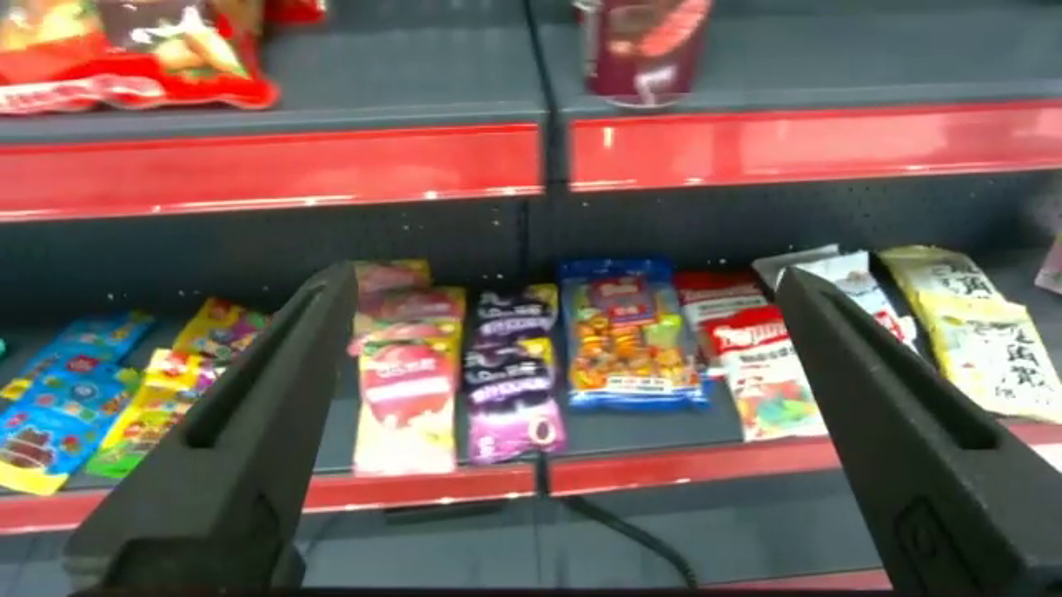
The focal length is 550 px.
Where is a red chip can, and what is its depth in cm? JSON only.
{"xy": [643, 33], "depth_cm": 28.3}
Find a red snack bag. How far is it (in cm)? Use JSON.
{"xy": [120, 52], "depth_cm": 30.5}
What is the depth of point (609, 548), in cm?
93.1
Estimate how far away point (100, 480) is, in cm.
58.5
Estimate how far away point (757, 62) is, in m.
0.35
